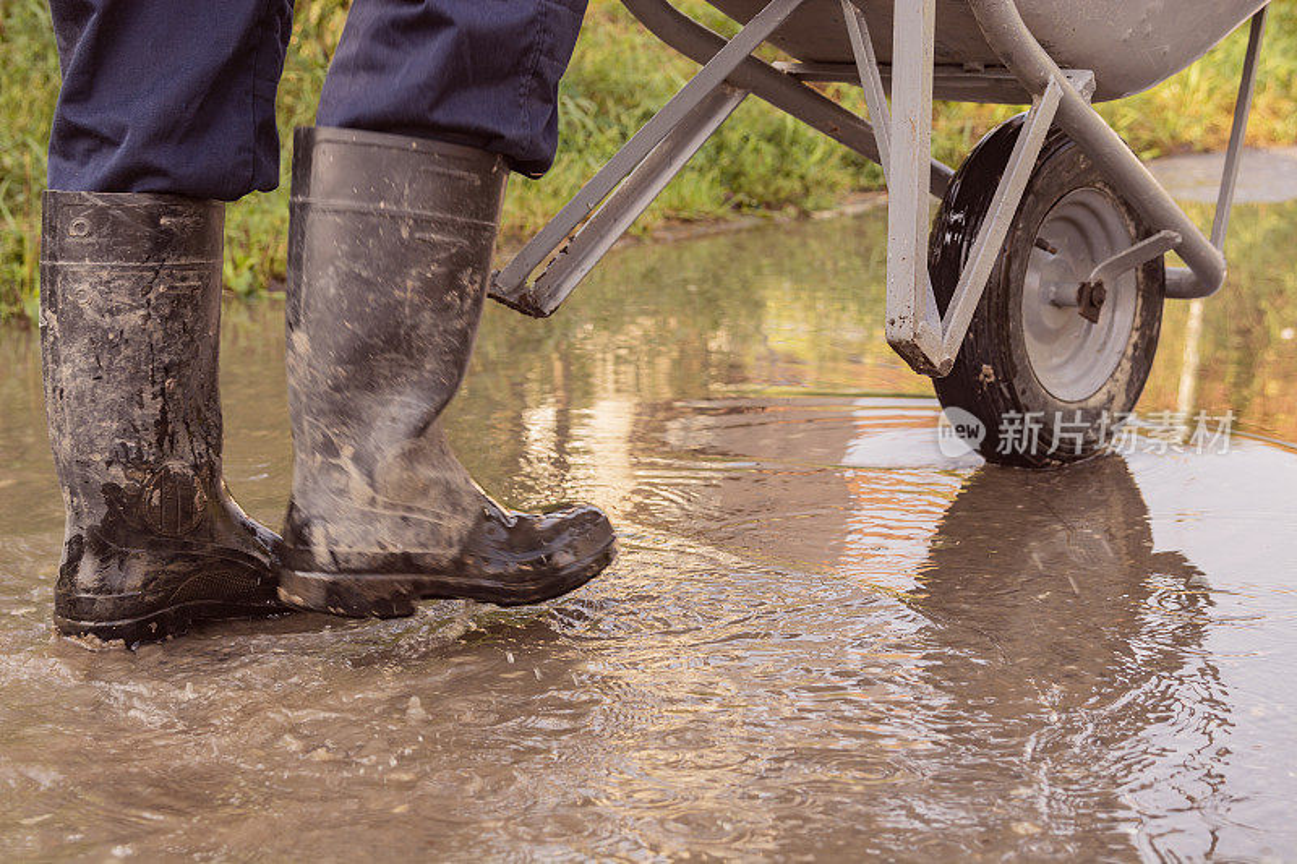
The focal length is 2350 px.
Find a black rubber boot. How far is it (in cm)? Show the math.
Location: (396, 386)
Edges: (362, 133), (430, 595)
Size in pixels = √((430 - 362)² + (595 - 133)²) = 467 px
Physical size ≈ 38.4 cm
Depth = focal length · physical size / size in pixels = 2350 · 38.4 / 467 = 193.2 cm
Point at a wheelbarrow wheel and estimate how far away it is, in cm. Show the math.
Location: (1023, 315)
Edges: (1020, 117), (1053, 464)
Size in pixels = √((1053 - 1020)² + (464 - 117)²) = 349 px
Physical size ≈ 38.9 cm
Depth = focal length · physical size / size in pixels = 2350 · 38.9 / 349 = 261.9 cm
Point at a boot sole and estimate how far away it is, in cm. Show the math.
Location: (425, 587)
Edges: (279, 597), (613, 558)
Size in pixels = √((613 - 279)² + (597 - 558)²) = 336 px
Physical size ≈ 28.0 cm
Depth = focal length · physical size / size in pixels = 2350 · 28.0 / 336 = 195.8 cm
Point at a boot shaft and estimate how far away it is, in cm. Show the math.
Location: (132, 350)
Edges: (125, 195), (145, 522)
Size in pixels = √((145 - 125)² + (522 - 195)²) = 328 px
Physical size ≈ 27.5 cm
Depth = focal length · physical size / size in pixels = 2350 · 27.5 / 328 = 197.0 cm
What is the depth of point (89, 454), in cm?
196.9
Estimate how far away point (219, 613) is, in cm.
206.0
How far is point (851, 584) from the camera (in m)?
2.18
